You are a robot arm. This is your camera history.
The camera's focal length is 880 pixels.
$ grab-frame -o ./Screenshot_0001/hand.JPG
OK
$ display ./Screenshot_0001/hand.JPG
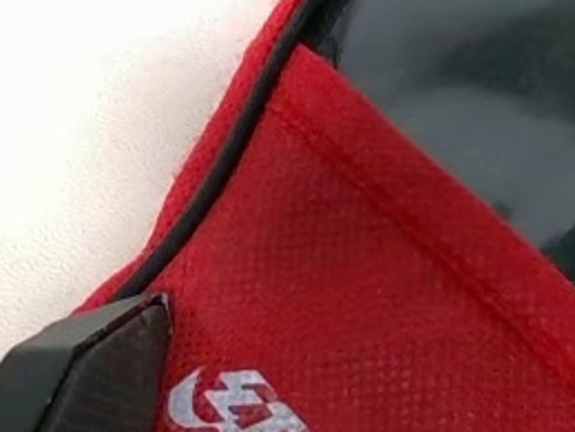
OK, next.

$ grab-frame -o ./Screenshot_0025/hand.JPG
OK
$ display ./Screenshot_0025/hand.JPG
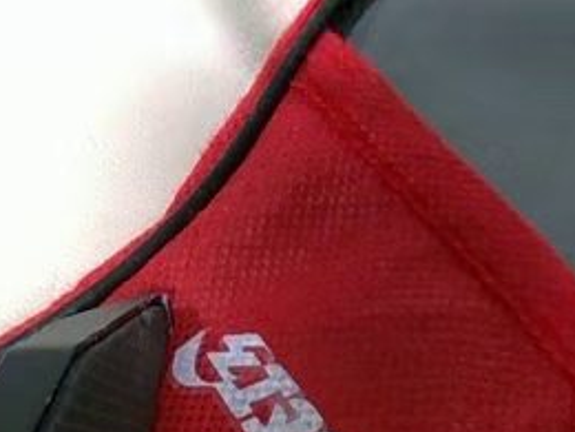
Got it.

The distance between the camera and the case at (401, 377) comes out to 9.5 centimetres.
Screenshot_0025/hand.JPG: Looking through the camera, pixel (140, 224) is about 13.2 centimetres away.
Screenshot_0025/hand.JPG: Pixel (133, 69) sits 14.7 centimetres from the camera.
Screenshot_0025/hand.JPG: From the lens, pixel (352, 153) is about 11.3 centimetres away.
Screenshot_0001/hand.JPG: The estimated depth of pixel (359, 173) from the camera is 10.8 centimetres.
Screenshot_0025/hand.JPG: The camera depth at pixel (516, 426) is 9.1 centimetres.
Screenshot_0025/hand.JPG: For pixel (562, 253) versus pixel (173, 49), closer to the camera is pixel (562, 253).
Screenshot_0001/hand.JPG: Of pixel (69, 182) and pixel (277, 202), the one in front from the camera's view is pixel (277, 202).
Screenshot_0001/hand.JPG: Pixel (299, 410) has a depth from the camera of 9.6 centimetres.
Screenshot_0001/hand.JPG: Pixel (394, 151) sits 10.7 centimetres from the camera.
